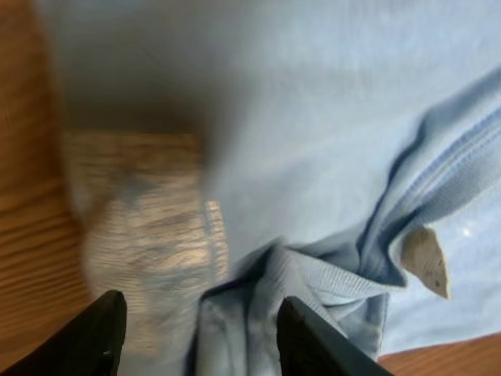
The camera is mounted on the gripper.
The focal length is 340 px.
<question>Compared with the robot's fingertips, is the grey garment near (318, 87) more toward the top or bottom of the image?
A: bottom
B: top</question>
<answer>B</answer>
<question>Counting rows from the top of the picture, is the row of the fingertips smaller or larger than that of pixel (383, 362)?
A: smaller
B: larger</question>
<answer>A</answer>
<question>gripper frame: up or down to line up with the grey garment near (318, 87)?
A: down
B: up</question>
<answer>B</answer>
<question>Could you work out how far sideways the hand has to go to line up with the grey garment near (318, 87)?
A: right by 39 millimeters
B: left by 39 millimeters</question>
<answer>A</answer>
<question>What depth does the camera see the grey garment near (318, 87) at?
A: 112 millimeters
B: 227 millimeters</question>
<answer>A</answer>
